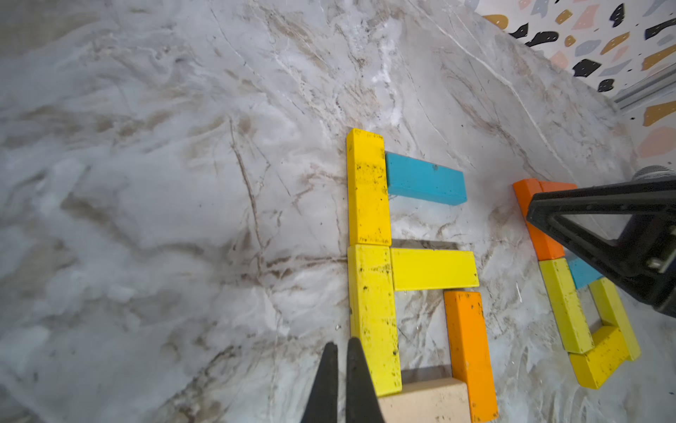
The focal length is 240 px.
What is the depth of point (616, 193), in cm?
16.5
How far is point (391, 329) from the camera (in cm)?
16.1
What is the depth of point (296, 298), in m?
0.156
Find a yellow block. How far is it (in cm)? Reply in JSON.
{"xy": [423, 269], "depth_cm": 18.5}
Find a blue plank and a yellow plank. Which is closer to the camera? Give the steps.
Blue plank: pixel (421, 179), depth ≈ 20.9 cm
Yellow plank: pixel (369, 263), depth ≈ 16.8 cm
Compare the depths: 16.8 < 20.9
Closer: yellow plank
